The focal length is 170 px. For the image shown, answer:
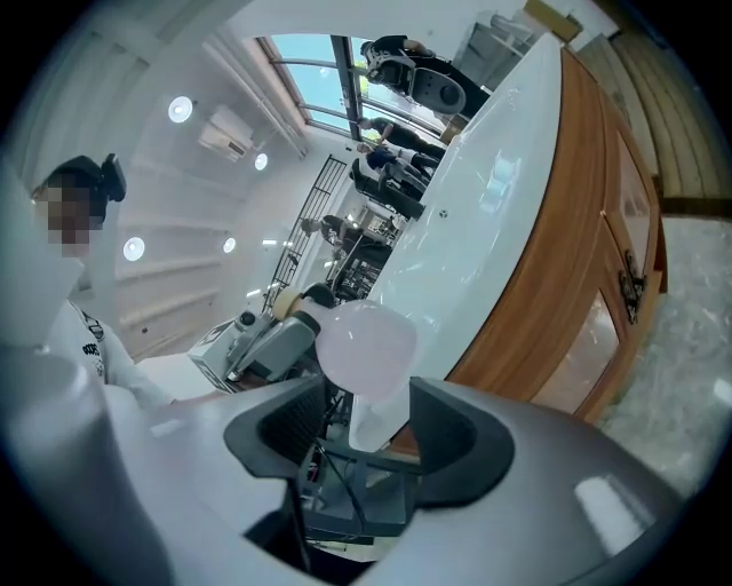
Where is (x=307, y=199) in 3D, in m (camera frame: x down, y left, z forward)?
(-3.221, 2.064, 5.451)

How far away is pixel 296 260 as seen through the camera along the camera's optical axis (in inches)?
241.47

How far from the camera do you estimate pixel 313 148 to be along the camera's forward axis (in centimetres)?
492.7

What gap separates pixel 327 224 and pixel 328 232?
115 millimetres

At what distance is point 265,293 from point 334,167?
543.0cm

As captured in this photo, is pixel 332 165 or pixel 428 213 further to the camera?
pixel 332 165

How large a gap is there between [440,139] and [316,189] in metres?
4.62

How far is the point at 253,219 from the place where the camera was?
17.927 feet

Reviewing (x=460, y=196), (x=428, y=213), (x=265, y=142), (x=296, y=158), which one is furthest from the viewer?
(x=296, y=158)

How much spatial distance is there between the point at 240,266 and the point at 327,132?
18.481 ft

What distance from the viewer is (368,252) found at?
227.5 cm

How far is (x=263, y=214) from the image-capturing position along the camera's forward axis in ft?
17.94

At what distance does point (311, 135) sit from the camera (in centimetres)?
421.3

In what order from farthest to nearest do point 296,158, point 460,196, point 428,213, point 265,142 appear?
point 296,158, point 265,142, point 428,213, point 460,196

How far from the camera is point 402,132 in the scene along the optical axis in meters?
2.09

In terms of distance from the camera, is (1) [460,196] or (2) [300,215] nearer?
(1) [460,196]

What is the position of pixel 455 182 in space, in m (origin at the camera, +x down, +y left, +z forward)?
(-0.250, -0.204, 0.332)

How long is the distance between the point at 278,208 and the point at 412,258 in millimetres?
6694

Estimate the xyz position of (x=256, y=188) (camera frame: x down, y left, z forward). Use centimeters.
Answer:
(-377.9, 398.4, 513.2)

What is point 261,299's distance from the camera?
6475 millimetres

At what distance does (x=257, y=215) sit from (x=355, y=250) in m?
5.65

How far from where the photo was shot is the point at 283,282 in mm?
6368

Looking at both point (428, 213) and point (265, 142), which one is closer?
point (428, 213)
